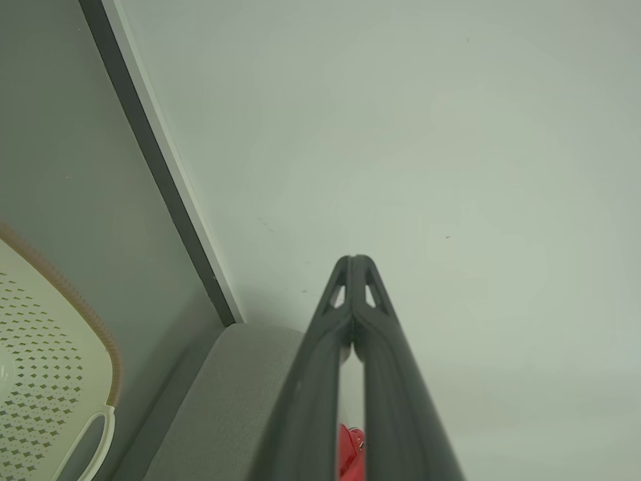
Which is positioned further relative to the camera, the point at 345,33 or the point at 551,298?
the point at 551,298

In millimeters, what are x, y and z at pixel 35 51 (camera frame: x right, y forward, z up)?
(-416, 489, 277)

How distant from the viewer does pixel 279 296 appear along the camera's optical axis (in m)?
0.778

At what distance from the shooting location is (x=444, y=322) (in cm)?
68.8

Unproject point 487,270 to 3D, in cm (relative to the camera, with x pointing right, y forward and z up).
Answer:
(33.0, 60.3, -5.8)

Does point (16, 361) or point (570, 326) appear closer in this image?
point (16, 361)

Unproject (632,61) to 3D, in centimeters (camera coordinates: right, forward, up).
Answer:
(46.0, 42.3, 26.8)

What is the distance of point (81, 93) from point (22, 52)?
9.7 cm

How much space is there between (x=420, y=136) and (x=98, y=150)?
56.6cm

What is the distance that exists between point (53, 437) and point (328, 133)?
1.879ft

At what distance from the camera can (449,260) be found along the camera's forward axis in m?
0.618

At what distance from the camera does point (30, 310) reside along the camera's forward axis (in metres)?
0.346

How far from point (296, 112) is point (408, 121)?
19.2 centimetres

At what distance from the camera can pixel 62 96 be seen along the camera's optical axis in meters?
0.531

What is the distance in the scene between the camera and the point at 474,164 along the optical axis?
1.837ft

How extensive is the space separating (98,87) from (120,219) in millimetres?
232

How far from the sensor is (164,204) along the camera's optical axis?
730mm

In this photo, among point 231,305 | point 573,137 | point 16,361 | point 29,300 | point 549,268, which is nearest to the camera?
point 29,300

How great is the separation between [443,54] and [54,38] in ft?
1.977

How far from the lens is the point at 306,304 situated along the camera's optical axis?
77.7 cm

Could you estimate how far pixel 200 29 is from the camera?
519 millimetres

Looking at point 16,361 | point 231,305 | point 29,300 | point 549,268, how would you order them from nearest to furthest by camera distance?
point 29,300 → point 16,361 → point 549,268 → point 231,305

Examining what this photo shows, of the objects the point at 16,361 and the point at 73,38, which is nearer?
the point at 16,361
